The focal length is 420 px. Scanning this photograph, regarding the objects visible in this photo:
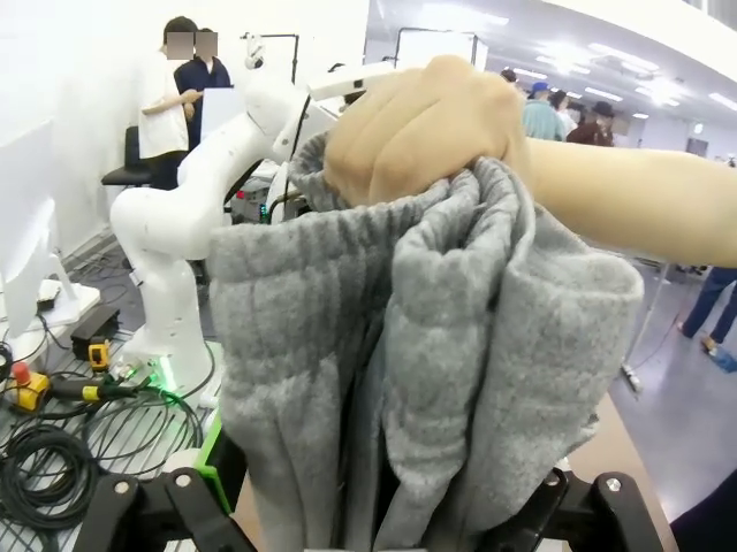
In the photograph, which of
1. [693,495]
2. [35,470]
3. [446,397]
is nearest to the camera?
[446,397]

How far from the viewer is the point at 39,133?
721mm

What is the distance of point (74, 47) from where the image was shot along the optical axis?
204.5 centimetres

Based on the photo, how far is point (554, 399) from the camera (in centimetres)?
7.1

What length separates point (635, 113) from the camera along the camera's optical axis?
457.6cm

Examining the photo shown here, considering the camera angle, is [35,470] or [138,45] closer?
[35,470]

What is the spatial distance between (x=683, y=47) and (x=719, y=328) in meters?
2.840

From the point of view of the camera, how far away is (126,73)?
2712mm

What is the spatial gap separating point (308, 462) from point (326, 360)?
0.026 m

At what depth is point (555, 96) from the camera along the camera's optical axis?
3467 millimetres

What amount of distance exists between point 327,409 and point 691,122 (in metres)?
6.571

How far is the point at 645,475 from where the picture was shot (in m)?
0.483

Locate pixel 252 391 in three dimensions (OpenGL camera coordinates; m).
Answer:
(-0.025, -0.023, -0.086)

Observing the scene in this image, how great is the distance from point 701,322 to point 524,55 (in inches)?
159.74

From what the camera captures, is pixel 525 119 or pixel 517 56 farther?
pixel 517 56

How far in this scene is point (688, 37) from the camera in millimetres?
2737

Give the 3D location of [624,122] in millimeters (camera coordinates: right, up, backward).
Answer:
(3536, 2249, -4689)
